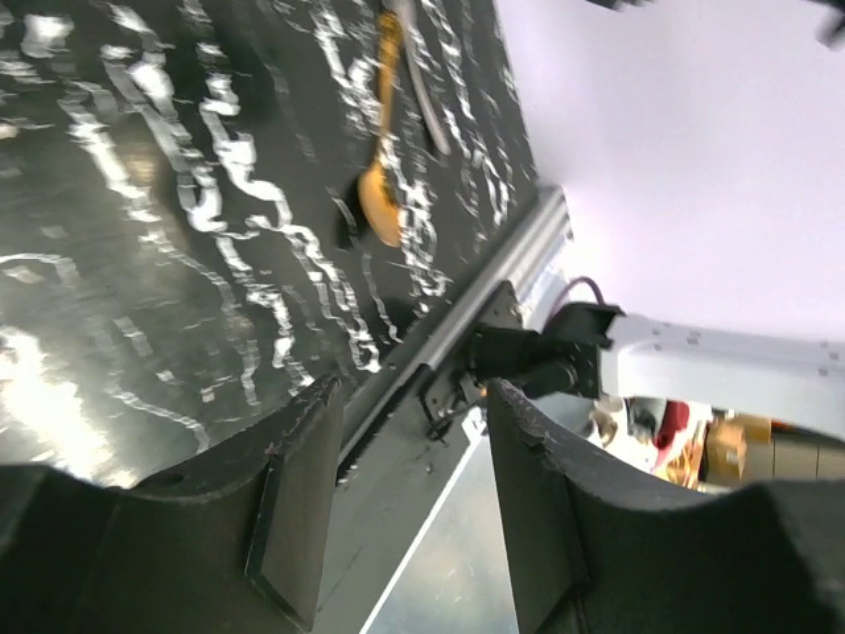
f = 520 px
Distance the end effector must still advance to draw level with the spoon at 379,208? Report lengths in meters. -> Estimated 0.256 m.
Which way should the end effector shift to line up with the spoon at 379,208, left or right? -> It's left for the spoon at 379,208.
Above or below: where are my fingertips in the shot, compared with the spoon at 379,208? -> In the shot, the fingertips are below the spoon at 379,208.
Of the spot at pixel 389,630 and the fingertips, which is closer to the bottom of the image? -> The spot at pixel 389,630 is nearer the bottom of the image than the fingertips.
